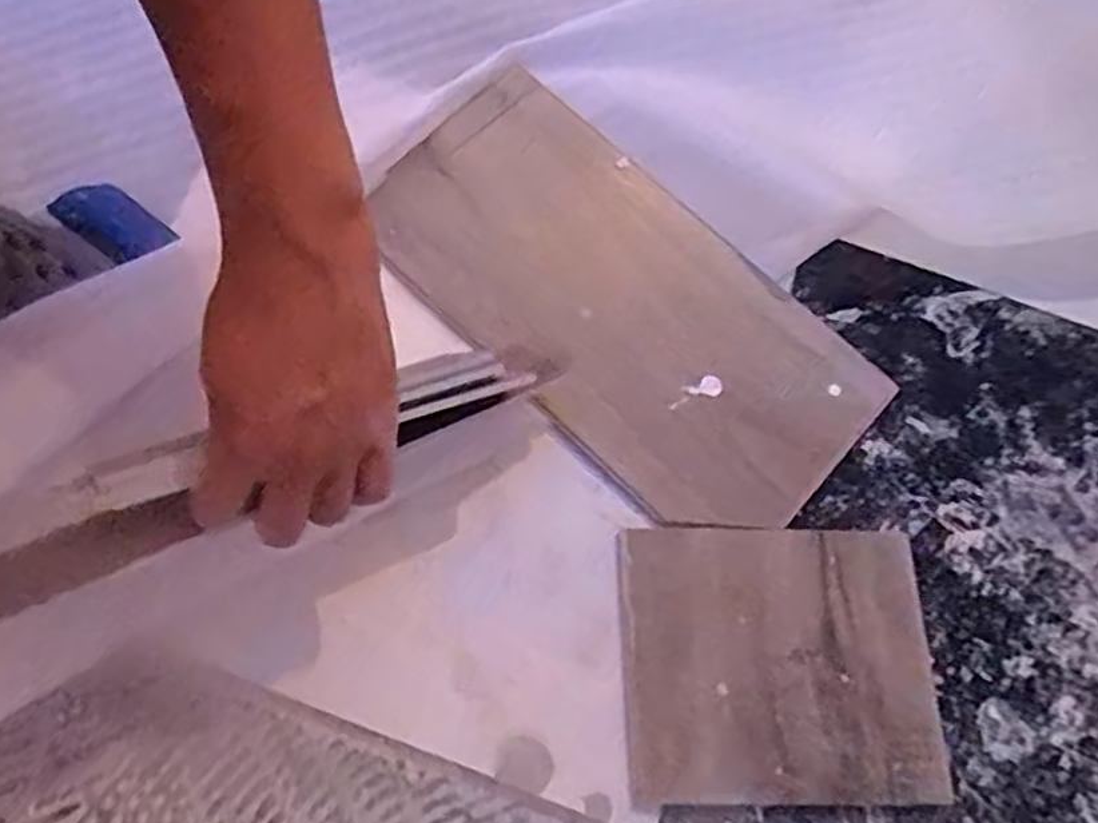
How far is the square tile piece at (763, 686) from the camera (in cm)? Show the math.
Edges: (621, 671), (933, 673)
Real size ≈ 17.7 cm
Size in pixels = √((933 - 621)² + (673 - 671)²) = 312 px
Focal length ≈ 830 px
Depth = focal length · real size / size in pixels = 830 · 17.7 / 312 = 47.1 cm
